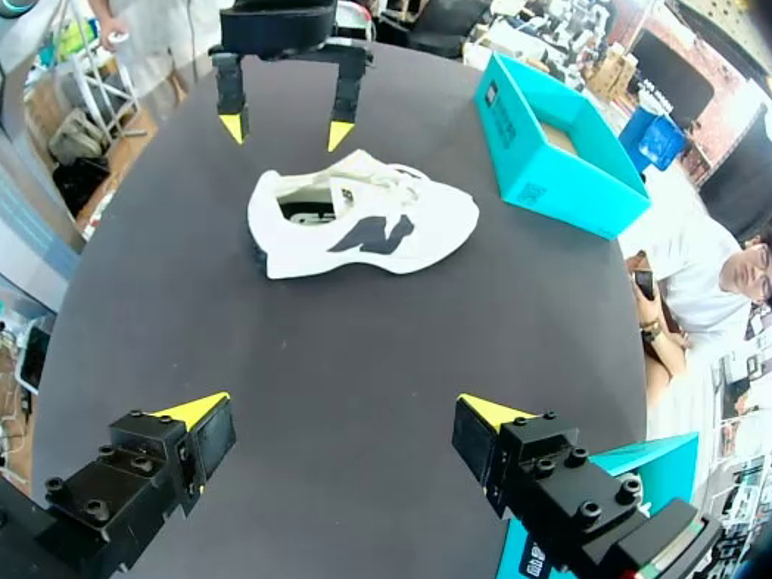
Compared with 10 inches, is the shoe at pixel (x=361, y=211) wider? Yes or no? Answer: No
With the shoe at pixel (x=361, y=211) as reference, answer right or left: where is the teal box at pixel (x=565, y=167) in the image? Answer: right
